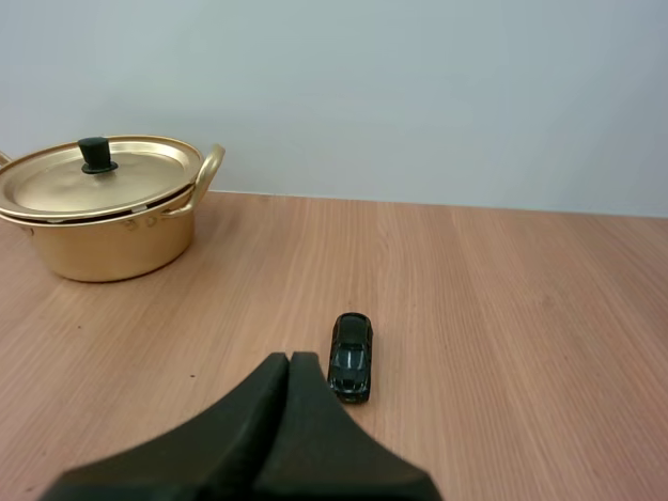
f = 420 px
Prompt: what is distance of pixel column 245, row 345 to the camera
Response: About 29.1cm.

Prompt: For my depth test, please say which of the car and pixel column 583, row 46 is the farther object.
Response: Pixel column 583, row 46 is deeper.

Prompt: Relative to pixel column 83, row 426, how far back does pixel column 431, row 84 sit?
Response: Estimated 17.5cm.

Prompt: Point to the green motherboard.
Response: No green motherboard in view, so I can't say.

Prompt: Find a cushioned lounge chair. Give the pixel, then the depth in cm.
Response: I can't spot any cushioned lounge chair.

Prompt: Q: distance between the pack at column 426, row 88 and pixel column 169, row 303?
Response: No pack in view, so I can't say.

